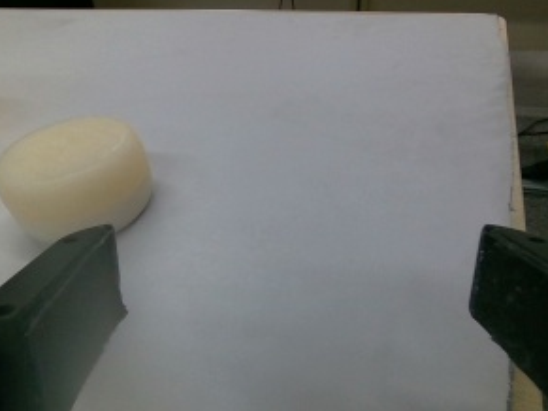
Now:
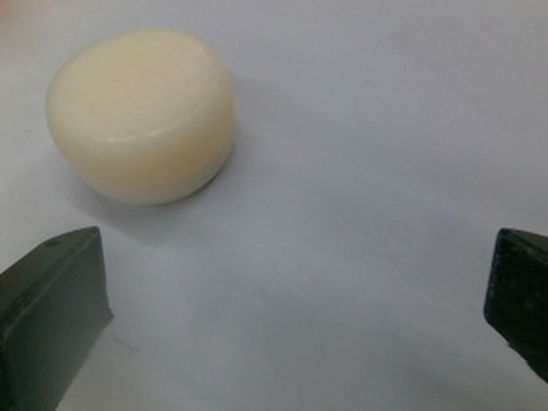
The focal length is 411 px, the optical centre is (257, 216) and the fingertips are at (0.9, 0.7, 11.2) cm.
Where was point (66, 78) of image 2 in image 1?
[11, 151]
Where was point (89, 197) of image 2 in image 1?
[31, 246]
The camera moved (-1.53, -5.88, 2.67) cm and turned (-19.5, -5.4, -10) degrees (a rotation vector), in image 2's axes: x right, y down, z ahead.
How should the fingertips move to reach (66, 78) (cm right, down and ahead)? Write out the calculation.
Match in image 1: (11, 151)
Lens distortion: small
Without the rotation = (11, 151) rotated by (19.5, 5.4, 10) degrees = (60, -43)
Parallax in y = -43 − 78 = -121 px
Pixels from centre = -43 − 216 = -259 px
Depth = (focal length × move down − pixels from centre × move ahead) / parallax = (411 × (-5.88) − (-259) × 2.67) / (-121) = (-2416.68 − (-691.53)) / (-121) = -1725.15 / (-121) = 14.3 cm
Right of the camera = (x − centre x) × depth / focal length = (66 − 257) × 14.3 / 411 = -6.6 cm
Down from the camera = (y − centre y) × depth / focal length = (78 − 216) × 14.3 / 411 = -4.8 cm
From the fingertips = (right, down, depth) − fingertips = (-6.6, -4.8, 14.3) − (0.9, 0.7, 11.2) = (-7.5, -5.5, 3.1) cm
Between the fingers? no
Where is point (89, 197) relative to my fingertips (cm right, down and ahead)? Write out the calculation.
Match in image 1: (31, 246)
Lens distortion: small
Without the rotation = (31, 246) rotated by (19.5, 5.4, 10) degrees = (80, 69)
Parallax in y = 69 − 197 = -128 px
Pixels from centre = 69 − 216 = -147 px
Depth = (focal length × move down − pixels from centre × move ahead) / parallax = (411 × (-5.88) − (-147) × 2.67) / (-128) = (-2416.68 − (-392.49)) / (-128) = -2024.19 / (-128) = 15.8 cm
Right of the camera = (x − centre x) × depth / focal length = (89 − 257) × 15.8 / 411 = -6.5 cm
Down from the camera = (y − centre y) × depth / focal length = (197 − 216) × 15.8 / 411 = -0.7 cm
From the fingertips = (right, down, depth) − fingertips = (-6.5, -0.7, 15.8) − (0.9, 0.7, 11.2) = (-7.4, -1.4, 4.6) cm
Between the fingers? no
